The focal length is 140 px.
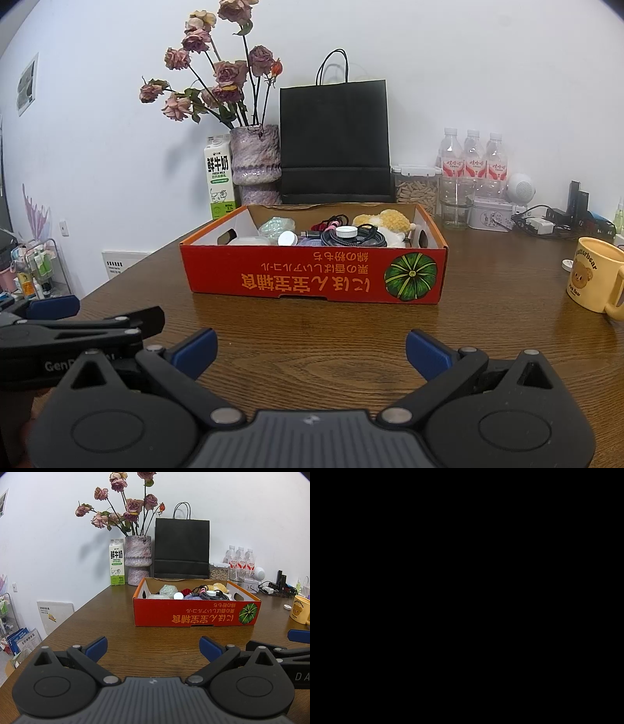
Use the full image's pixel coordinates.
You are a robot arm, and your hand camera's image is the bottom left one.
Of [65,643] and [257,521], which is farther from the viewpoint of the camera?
[257,521]

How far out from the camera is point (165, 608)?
0.32 metres

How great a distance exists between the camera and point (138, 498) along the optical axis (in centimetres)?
64.3

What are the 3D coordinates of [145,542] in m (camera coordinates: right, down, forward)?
(-0.039, -0.271, 0.625)

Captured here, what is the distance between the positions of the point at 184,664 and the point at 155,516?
2.334 ft

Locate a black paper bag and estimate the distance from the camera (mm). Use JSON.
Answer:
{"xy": [182, 547], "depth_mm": 619}

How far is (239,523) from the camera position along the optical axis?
2.063 ft

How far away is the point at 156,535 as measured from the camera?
61.2 centimetres

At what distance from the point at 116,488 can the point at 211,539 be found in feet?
1.77

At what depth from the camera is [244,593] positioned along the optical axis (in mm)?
390

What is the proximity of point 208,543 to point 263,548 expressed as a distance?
43.6cm

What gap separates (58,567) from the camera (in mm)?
826

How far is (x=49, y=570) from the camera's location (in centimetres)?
84.1

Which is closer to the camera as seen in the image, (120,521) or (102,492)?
(102,492)

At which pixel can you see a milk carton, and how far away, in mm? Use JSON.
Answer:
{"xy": [116, 562], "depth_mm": 683}

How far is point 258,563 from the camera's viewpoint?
27.21 inches

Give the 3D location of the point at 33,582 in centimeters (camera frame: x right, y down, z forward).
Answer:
(-99.1, -16.0, 88.6)

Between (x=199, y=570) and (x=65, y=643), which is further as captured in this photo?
(x=199, y=570)

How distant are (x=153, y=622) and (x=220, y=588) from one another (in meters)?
0.28

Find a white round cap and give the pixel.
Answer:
(178, 595)

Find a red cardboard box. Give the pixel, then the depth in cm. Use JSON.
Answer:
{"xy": [195, 614], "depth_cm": 32.0}
